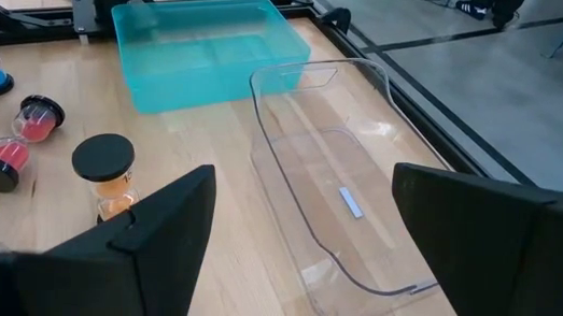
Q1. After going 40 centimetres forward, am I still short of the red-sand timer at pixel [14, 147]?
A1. no

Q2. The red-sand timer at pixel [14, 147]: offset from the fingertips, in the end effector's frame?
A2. left: 279 millimetres / down: 96 millimetres / forward: 227 millimetres

